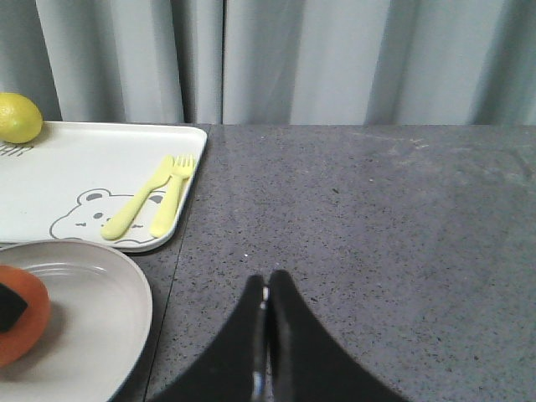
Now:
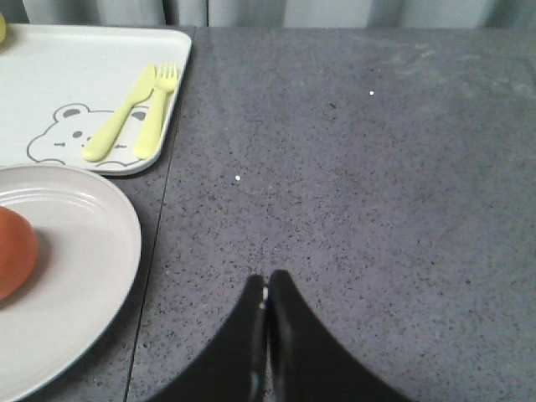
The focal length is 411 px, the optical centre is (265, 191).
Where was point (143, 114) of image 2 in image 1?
[160, 197]
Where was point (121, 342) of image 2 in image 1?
out of view
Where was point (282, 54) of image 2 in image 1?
[288, 146]
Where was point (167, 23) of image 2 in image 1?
[186, 121]
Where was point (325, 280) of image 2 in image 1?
hidden
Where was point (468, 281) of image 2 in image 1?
[476, 357]
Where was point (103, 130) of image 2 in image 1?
[122, 211]
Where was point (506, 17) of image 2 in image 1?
[492, 115]
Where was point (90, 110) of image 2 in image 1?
[111, 195]
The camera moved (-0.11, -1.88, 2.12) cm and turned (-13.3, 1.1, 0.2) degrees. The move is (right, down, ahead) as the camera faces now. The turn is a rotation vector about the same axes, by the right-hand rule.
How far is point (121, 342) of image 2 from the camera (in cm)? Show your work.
Same point in image 1: out of view, so can't triangulate
Depth ≈ 27.3 cm
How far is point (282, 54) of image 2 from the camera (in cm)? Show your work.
Same point in image 1: (288, 146)
Lens distortion: small
Corrected for the turn = (288, 146) rotated by (13.3, -1.1, -0.2) degrees = (281, 45)
Disparity in y = 45 - 54 = -9 px, too small to triangulate
Depth ≈ 53.1 cm
